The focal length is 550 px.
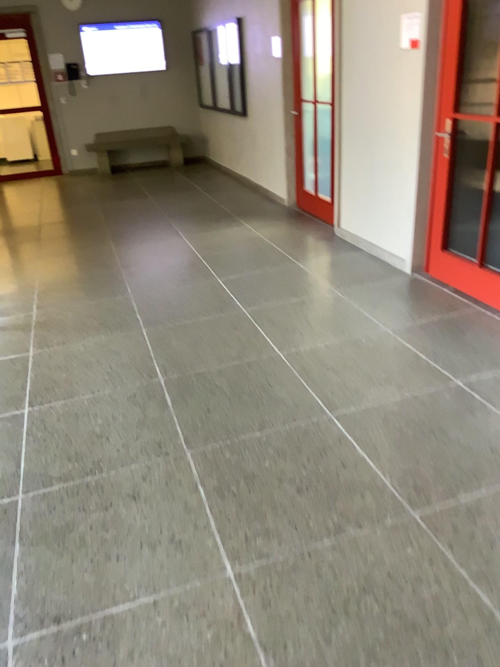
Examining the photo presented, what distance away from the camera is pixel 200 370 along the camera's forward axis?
3037 millimetres

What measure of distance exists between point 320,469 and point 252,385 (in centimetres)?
73

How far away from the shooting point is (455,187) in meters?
3.92

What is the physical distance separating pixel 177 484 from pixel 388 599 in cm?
91

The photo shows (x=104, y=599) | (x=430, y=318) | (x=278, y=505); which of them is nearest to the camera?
(x=104, y=599)

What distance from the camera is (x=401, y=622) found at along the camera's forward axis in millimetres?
1602

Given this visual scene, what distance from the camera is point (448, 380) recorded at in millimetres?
2748

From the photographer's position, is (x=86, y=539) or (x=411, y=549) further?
(x=86, y=539)

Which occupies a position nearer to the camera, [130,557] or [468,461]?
[130,557]

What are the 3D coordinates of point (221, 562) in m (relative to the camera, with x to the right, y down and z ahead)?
(-0.09, 0.79, 1.84)

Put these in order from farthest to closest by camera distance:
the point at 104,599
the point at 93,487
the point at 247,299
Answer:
the point at 247,299 → the point at 93,487 → the point at 104,599

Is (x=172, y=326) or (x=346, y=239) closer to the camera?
(x=172, y=326)

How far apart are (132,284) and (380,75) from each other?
95.5 inches

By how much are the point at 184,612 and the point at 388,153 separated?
347 cm

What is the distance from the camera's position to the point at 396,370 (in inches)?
114

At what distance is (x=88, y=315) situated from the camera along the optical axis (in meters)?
3.86

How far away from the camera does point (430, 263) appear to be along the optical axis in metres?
3.97

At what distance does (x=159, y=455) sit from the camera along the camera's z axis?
7.84 feet

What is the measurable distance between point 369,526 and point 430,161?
2.71 metres

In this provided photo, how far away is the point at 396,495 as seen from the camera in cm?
207

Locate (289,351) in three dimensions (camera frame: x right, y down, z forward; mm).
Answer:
(229, 145, 3137)

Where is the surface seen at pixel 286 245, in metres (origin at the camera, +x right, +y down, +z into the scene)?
(0.34, -0.73, 4.97)

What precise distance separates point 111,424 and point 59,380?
61cm
